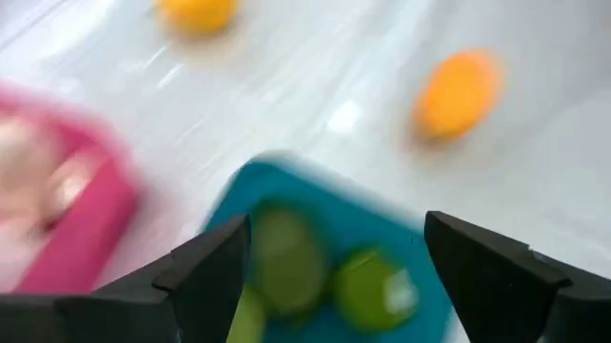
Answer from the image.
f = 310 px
Of the spot at pixel (x=21, y=185) and the spot at pixel (x=407, y=96), the one in front from the camera's view is the spot at pixel (x=21, y=185).
Of the spot at pixel (x=283, y=130) and the spot at pixel (x=286, y=303), the more distant from the viewpoint is the spot at pixel (x=283, y=130).
The distance between the camera and the spot at pixel (x=129, y=13) comes out to 11.4 inches.
From the spot at pixel (x=289, y=19) to the spot at pixel (x=129, y=13) it is 5.8 inches.
The distance between the camera and the spot at pixel (x=289, y=19) comes out to 11.8 inches.
The distance from the camera to the spot at pixel (x=300, y=119) is 10.1 inches.
As the crow flies, the spot at pixel (x=21, y=185) to the spot at pixel (x=283, y=130) is 6.6 inches.
